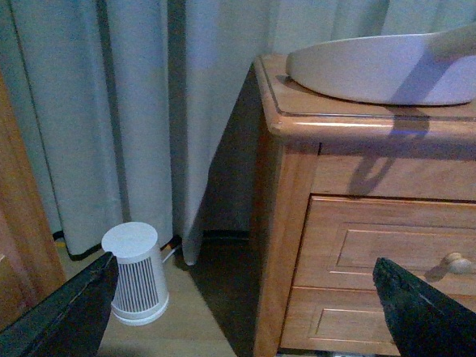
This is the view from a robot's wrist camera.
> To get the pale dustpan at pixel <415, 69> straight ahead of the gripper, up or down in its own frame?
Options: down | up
up
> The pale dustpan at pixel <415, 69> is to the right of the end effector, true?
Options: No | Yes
Yes
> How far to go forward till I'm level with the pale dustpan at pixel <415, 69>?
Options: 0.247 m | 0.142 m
0.247 m
